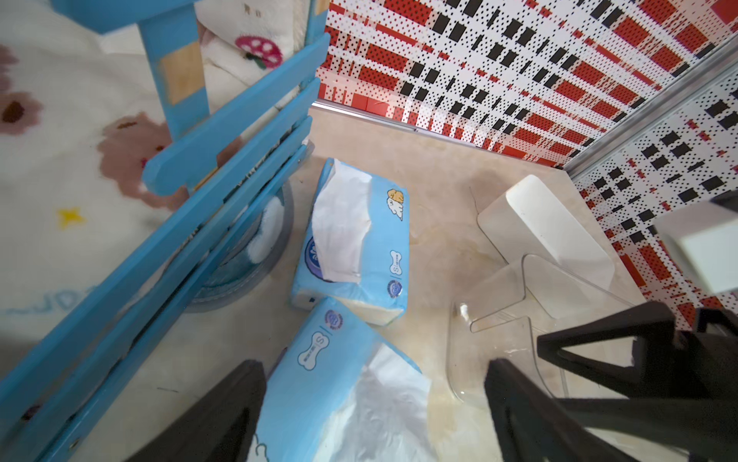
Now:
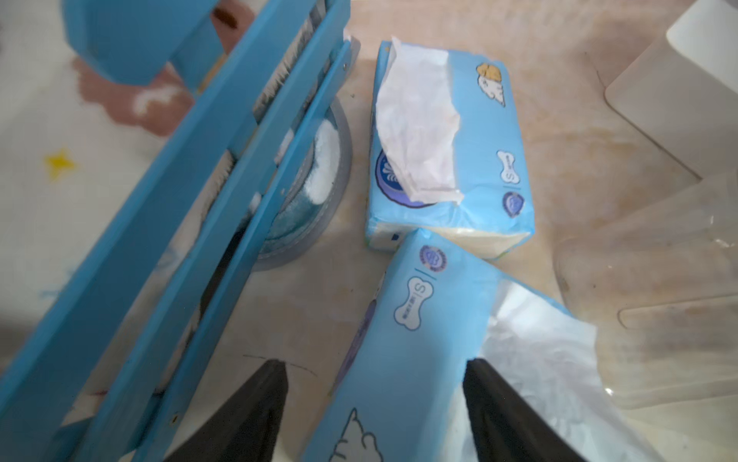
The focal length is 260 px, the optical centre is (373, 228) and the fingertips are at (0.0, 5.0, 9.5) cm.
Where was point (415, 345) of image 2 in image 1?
[309, 380]
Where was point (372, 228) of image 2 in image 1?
[295, 291]
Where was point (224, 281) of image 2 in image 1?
[158, 319]
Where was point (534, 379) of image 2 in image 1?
[379, 407]
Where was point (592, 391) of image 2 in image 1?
[418, 421]
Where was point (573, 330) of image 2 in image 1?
[417, 381]
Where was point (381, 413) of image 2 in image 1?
[275, 429]
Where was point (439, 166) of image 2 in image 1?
[350, 256]
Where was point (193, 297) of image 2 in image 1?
[136, 329]
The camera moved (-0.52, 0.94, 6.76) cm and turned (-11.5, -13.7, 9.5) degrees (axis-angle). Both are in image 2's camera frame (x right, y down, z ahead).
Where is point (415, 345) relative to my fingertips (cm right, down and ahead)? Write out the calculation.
In image 1: (309, 380)
Lens distortion: small, but non-square pixels can throw off triangulation
Estimated depth ≈ 11.6 cm
Right of the camera ≈ 1.9 cm
Down from the camera ≈ 4.9 cm
From the fingertips = (right, down, depth) − fingertips = (1.9, 4.9, 11.6) − (0.0, 5.0, 9.5) = (1.9, -0.1, 2.1) cm
Would closing now pinch that exact spot? no
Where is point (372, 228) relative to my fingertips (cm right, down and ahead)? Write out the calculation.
In image 1: (295, 291)
Lens distortion: small, but non-square pixels can throw off triangulation
Estimated depth ≈ 15.6 cm
Right of the camera = (x − centre x) × depth / focal length = (372 − 373) × 15.6 / 260 = -0.1 cm
Down from the camera = (y − centre y) × depth / focal length = (228 − 228) × 15.6 / 260 = 0.0 cm
From the fingertips = (right, down, depth) − fingertips = (-0.1, 0.0, 15.6) − (0.0, 5.0, 9.5) = (-0.1, -5.0, 6.1) cm
Would closing now pinch that exact spot? no
